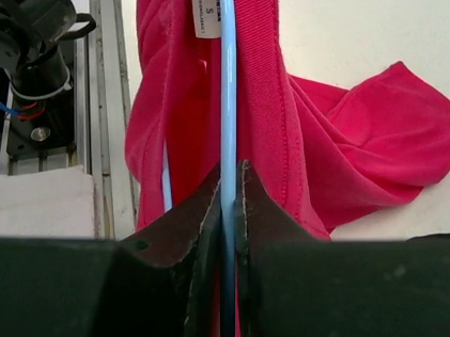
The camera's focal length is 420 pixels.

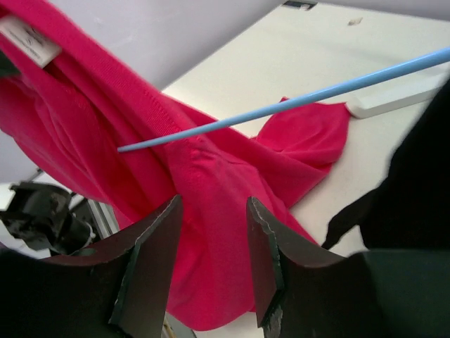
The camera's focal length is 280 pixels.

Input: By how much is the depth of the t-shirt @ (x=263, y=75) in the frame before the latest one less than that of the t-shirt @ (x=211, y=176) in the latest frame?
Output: 1.8 in
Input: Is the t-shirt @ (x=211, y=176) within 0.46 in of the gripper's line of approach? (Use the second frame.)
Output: no
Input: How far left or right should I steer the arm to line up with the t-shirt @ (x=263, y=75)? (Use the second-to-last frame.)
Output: right: 0.4 in
